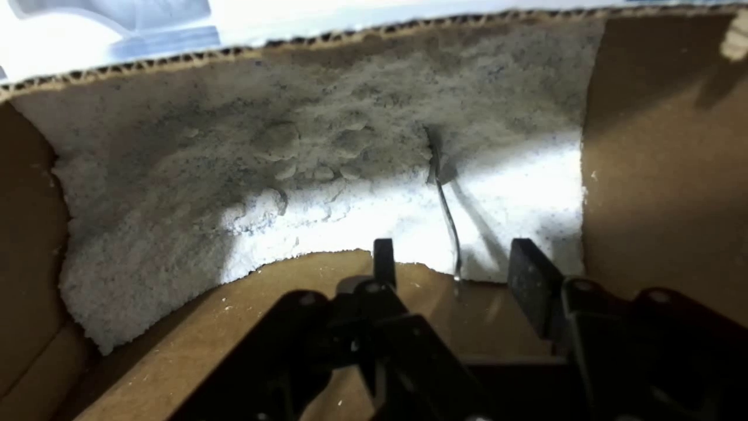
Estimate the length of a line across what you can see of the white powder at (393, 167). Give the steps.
Real span ≈ 27.8 cm
Opposite edges: (69, 223), (580, 135)
Apparent span = √((580 - 69)² + (223 - 135)²) = 519 px
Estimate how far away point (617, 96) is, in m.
0.192
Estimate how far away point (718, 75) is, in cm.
13.5
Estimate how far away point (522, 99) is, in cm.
23.2
